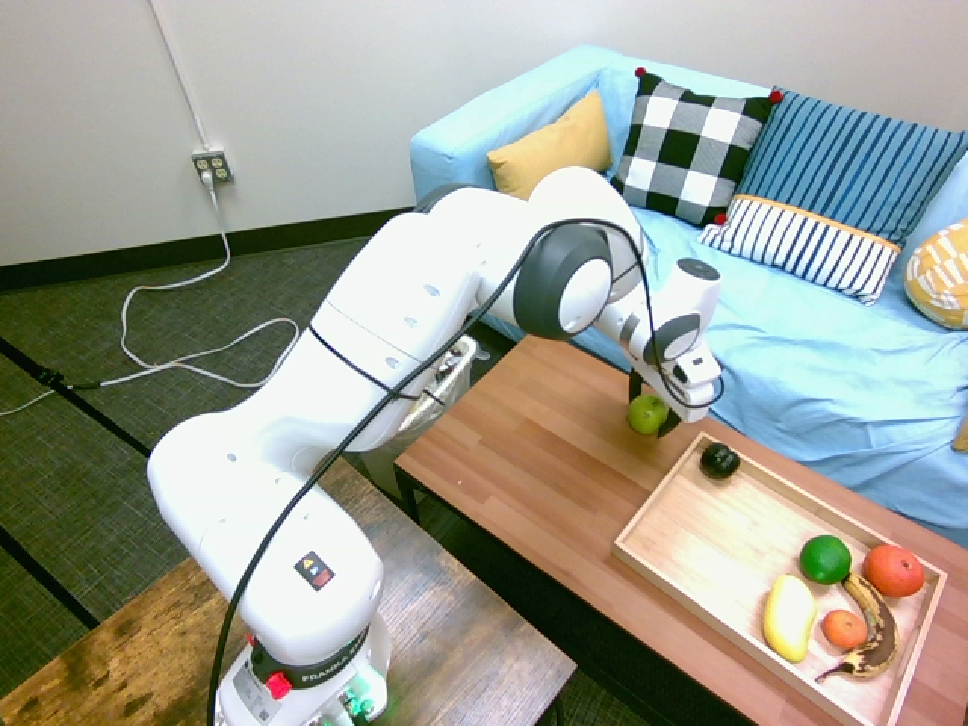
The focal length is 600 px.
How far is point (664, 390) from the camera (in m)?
1.03
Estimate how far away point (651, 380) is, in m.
1.06
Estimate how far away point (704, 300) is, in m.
0.89
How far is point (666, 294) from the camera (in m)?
0.88
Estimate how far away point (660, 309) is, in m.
0.86
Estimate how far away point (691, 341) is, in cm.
89.1
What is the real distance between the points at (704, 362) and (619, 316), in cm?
18.0
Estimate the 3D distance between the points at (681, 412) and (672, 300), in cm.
22.5
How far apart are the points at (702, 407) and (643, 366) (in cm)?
13.4
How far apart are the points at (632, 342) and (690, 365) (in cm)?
13.5
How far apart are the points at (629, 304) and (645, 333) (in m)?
0.05
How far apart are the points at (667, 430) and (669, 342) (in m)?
0.27
